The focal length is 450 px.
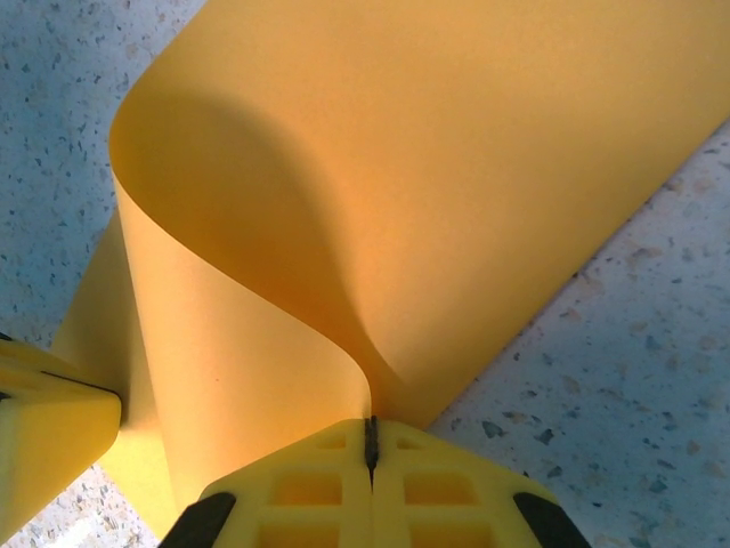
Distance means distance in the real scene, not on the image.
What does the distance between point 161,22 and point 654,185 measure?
0.376 ft

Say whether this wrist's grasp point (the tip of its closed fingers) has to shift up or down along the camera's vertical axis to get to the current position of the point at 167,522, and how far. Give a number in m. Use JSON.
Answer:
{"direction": "down", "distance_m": 0.036}

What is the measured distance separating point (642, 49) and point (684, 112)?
0.039ft

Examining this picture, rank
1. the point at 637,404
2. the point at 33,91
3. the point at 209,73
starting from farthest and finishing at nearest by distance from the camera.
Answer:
the point at 33,91 > the point at 209,73 > the point at 637,404

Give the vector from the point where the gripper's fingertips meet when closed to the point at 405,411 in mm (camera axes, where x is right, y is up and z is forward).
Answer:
(7, 7, 1)

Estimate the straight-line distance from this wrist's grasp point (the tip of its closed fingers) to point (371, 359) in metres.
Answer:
0.018

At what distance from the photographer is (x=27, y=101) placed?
13.1 cm

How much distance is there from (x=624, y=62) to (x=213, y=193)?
3.31 inches

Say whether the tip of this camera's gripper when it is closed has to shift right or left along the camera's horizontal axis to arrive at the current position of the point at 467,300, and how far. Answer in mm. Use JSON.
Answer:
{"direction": "right", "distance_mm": 18}

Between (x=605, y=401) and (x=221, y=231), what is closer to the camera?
(x=605, y=401)

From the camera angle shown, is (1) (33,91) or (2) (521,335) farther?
(1) (33,91)

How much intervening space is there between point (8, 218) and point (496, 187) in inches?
5.95

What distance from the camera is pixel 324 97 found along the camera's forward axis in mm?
90

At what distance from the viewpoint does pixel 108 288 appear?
0.412 feet

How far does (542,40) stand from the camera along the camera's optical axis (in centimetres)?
7.4

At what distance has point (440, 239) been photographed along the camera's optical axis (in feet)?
0.280

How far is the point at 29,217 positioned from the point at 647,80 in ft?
0.540

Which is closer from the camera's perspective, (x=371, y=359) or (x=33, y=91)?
(x=371, y=359)

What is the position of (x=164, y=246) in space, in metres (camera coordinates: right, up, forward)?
(-0.049, 0.008, 0.108)

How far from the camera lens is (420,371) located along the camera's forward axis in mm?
91

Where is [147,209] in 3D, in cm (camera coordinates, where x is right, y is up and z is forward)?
(-5.5, 1.7, 11.1)

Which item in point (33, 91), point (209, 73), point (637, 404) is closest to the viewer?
point (637, 404)

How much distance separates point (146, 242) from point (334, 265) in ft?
0.169

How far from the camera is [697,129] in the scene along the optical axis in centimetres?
6.9

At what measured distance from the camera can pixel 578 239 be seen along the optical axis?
3.06 inches

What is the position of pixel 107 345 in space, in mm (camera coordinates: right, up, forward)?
(-75, -19, 129)

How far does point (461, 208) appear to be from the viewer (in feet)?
0.272
